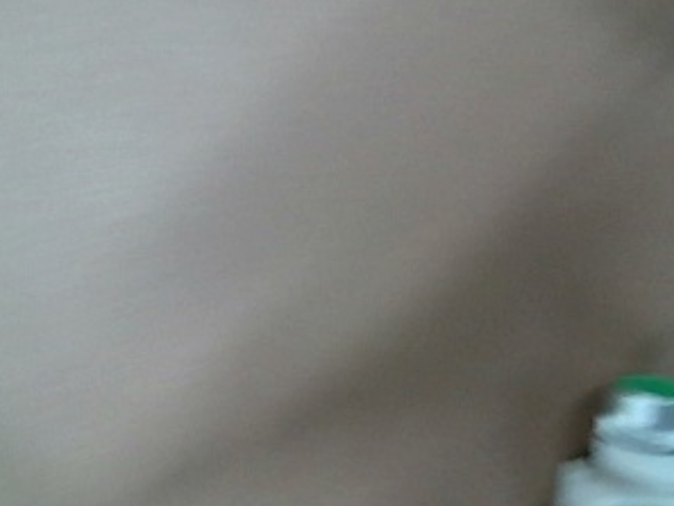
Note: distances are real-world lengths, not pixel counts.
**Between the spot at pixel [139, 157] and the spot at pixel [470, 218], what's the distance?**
Around 0.092 m

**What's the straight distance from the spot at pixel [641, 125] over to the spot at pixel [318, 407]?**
Around 0.122 m

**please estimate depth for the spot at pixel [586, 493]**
Around 0.235 m

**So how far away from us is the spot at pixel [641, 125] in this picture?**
Around 0.247 m

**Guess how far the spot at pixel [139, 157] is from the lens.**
Around 0.239 m

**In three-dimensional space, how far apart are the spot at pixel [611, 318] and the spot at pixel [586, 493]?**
Around 0.052 m

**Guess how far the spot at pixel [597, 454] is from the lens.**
Around 0.242 m

